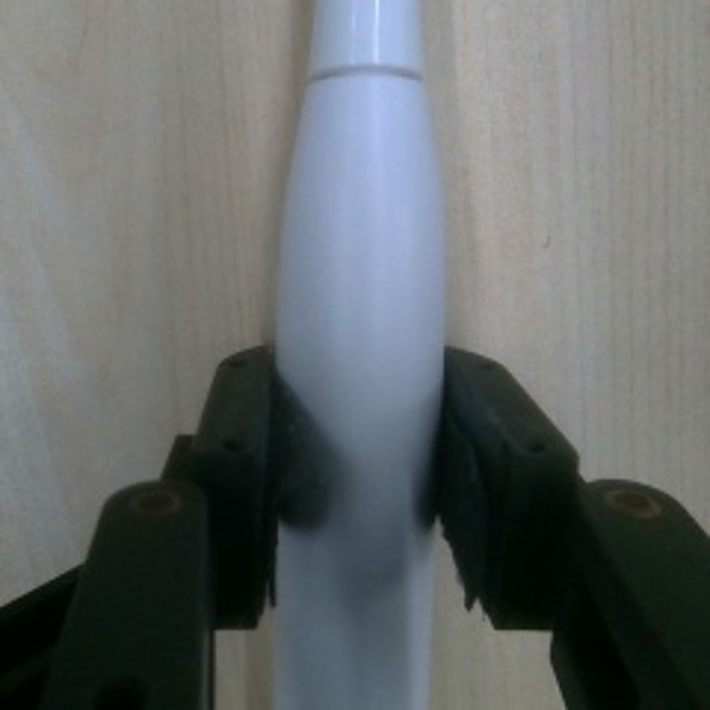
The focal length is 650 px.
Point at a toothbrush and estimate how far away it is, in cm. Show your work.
Position in the image: (359, 347)
Edges: (276, 354), (442, 354)
Span in the image = 442 - 276 = 166 px
Physical span ≈ 2.2 cm
Distance from the camera = focal length · physical span / span in the image = 650 · 2.2 / 166 = 8.6 cm
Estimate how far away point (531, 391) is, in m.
0.11
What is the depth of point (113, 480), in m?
0.12
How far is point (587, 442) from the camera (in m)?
0.12
